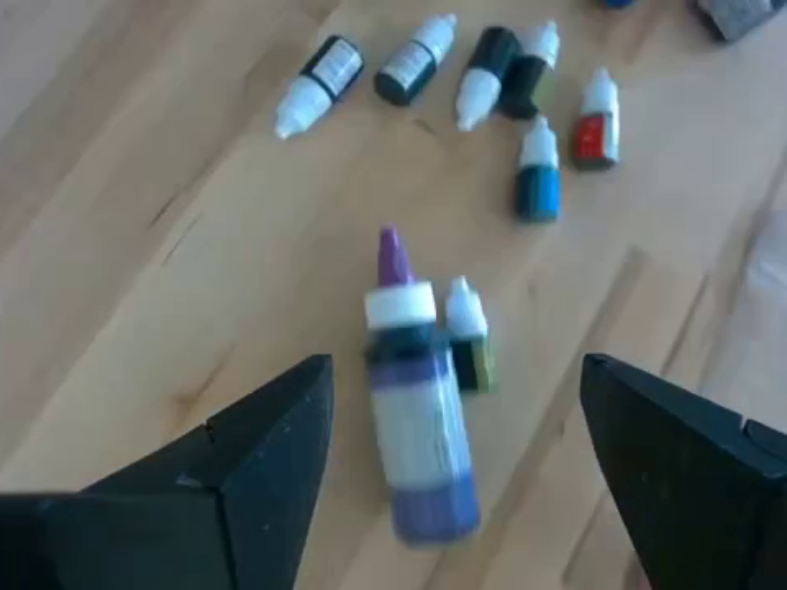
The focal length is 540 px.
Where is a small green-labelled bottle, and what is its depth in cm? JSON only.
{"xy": [468, 338], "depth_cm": 22.7}
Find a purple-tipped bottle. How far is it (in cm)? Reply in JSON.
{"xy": [415, 402], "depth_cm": 19.8}
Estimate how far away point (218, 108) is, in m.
0.221
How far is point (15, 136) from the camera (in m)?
0.203
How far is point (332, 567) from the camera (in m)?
0.217
